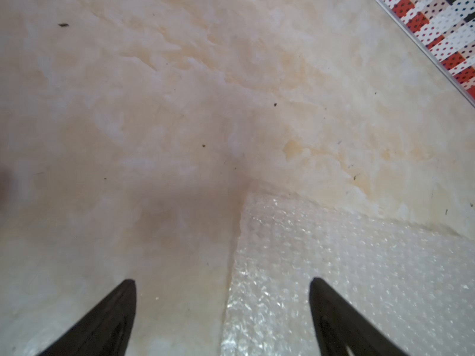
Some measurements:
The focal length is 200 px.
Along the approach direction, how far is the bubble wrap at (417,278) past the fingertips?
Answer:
Approx. 6.5 centimeters.
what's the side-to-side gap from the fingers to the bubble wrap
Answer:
18.8 centimeters to the right.
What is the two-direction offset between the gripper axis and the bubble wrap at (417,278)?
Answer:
18.8 centimeters to the right; 7.9 centimeters down.
